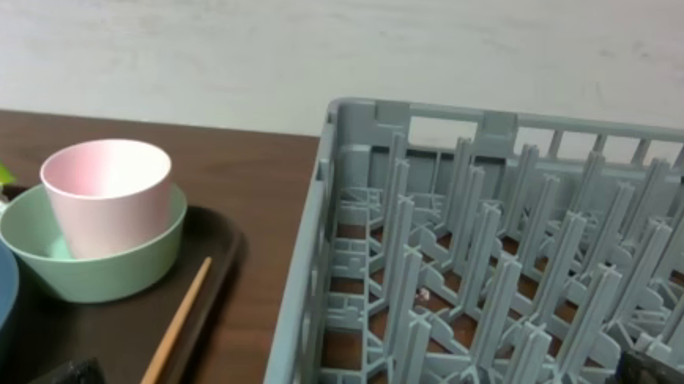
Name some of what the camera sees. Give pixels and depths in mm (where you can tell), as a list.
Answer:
- cup [106, 189]
- mint bowl [90, 266]: 310 mm
- chopstick [156, 364]: 289 mm

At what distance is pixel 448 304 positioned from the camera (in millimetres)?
363

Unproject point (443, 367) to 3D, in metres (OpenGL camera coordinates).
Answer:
(0.060, -0.104, -0.297)

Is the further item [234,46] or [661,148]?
[234,46]

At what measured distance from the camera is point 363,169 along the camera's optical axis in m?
0.469

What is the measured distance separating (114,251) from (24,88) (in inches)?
15.82

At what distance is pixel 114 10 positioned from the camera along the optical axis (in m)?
0.558

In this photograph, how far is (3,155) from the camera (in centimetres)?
51.6

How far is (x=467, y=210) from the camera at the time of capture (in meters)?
0.393

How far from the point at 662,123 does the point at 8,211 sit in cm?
64.8

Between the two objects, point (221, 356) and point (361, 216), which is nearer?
point (221, 356)

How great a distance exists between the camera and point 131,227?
31.5 cm

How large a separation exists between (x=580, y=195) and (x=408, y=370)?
25.7cm

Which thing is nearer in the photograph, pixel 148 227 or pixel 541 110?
pixel 148 227

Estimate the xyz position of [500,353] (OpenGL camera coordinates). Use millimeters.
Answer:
(100, -102, -318)

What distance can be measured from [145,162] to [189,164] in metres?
0.180

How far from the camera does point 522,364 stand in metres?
0.233

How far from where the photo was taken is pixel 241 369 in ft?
0.975
